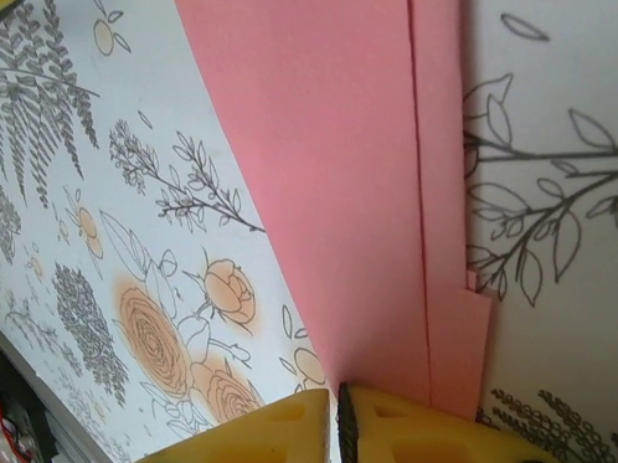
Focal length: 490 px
<question>Please report the left/right offset of the orange printed flower at pixel (155, 345) from the gripper. (Unit: centimeters) A rough figure will do. Just the number. Count right as positive.</question>
<answer>-6</answer>
<question>How far in front of the tool tip does the orange printed flower at pixel (155, 345) sit along the approach axis, ignoring sideways offset, in centimeters? A rough figure will do. Just the number.</question>
<answer>5</answer>
